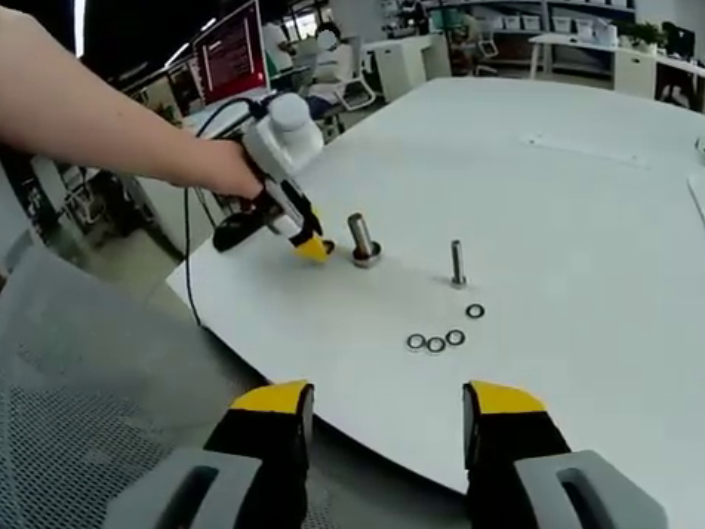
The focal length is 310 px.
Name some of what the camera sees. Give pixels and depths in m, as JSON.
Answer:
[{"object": "stud", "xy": [362, 239], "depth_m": 0.370}]

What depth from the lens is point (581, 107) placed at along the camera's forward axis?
594 mm

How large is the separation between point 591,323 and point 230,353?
40.6 cm

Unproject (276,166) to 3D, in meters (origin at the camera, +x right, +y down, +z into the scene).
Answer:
(-0.078, -0.098, 0.299)

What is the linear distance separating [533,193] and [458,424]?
1.138ft

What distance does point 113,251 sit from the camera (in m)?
2.916

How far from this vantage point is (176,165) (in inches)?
10.04

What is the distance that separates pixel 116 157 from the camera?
21.2 centimetres

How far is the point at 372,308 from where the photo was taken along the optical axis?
34.2 centimetres

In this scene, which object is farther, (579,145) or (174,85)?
(174,85)

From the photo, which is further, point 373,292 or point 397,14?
point 397,14

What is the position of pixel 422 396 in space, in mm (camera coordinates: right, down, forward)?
(60, 116, 252)

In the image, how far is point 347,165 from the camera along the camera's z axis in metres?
0.634

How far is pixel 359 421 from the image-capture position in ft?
0.825

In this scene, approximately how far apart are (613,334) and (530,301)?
0.323 feet

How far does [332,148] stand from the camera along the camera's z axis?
2.389 feet

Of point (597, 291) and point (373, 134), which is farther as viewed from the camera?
point (373, 134)

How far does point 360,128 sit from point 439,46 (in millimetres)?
3733
